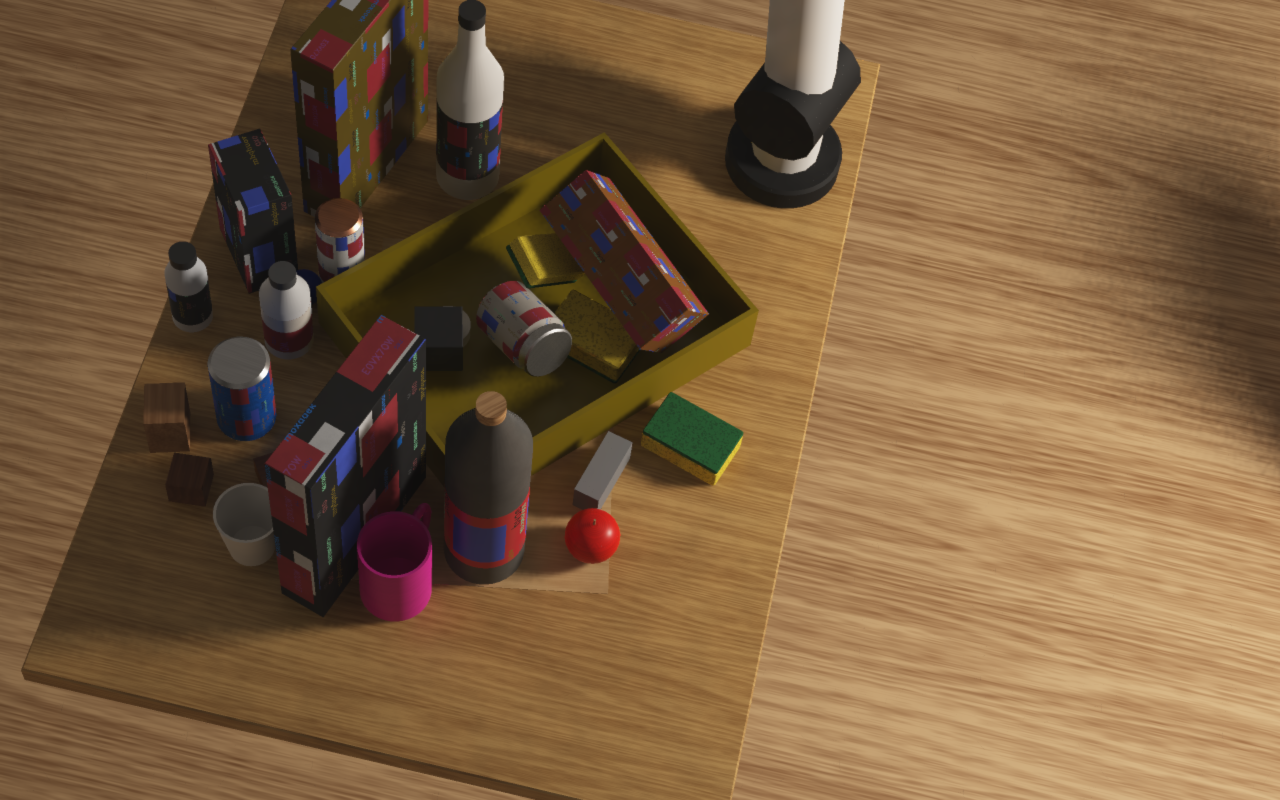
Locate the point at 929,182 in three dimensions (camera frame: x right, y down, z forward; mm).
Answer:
(511, -384, 3866)

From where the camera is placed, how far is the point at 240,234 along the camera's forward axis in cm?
243.3

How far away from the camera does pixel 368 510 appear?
2289mm

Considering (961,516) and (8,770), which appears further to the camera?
(961,516)

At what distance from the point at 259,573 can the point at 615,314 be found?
0.483 metres

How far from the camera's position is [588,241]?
2457mm

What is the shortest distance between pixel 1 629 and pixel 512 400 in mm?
1200

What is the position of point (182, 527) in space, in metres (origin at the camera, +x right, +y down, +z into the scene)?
(-0.496, 0.138, 2.373)

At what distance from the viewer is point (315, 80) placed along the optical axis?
7.744 ft

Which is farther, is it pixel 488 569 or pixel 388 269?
pixel 388 269

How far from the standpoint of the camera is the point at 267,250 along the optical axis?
2474 millimetres

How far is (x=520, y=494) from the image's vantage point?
222.3 centimetres

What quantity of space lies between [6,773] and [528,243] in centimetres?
128.0

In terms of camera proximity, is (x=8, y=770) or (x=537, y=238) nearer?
(x=537, y=238)

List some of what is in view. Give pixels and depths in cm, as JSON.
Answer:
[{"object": "can", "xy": [242, 388], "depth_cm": 233.1}, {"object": "box", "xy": [252, 206], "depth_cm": 239.4}]

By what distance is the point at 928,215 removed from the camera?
3829 mm

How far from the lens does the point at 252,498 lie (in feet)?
7.669

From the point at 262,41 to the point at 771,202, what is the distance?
1.559 m
